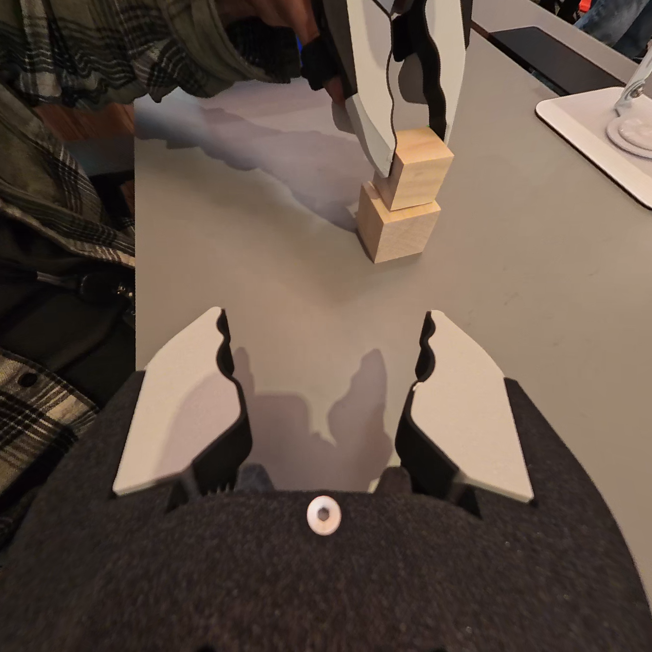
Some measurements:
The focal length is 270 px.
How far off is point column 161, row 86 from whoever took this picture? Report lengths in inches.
Approx. 10.7 in.
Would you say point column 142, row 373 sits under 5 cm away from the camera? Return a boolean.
False
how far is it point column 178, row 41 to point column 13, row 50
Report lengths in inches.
Approx. 6.2 in.
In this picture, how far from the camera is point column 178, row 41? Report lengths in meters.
Approx. 0.223 m.
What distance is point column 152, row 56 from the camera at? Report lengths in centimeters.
Approx. 24.3 cm.
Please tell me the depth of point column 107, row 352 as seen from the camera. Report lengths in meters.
Approx. 0.285 m.
